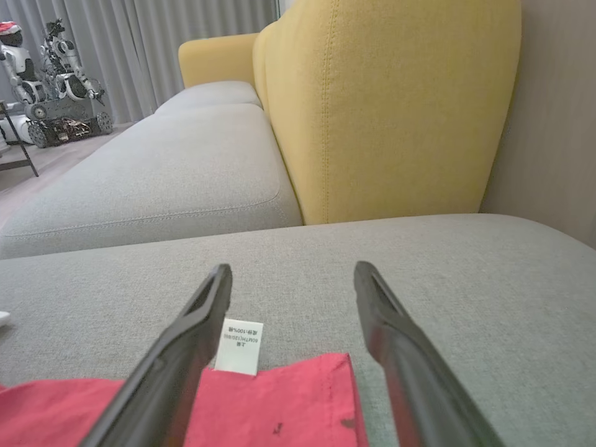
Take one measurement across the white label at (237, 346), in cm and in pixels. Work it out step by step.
True size: about 3.2 cm
Opposite edges: (234, 372), (241, 320)
Size in the image = sqrt((241 - 234)^2 + (372 - 320)^2) = 52 px
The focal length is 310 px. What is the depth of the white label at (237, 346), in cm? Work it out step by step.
Distance = focal length * true size / size in the image = 310 * 3.2 / 52 = 19.1 cm
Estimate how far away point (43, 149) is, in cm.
256.8
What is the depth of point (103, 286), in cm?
29.1
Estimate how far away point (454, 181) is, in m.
0.485
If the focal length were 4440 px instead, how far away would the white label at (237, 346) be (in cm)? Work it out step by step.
Distance = focal length * true size / size in the image = 4440 * 3.2 / 52 = 273.2 cm
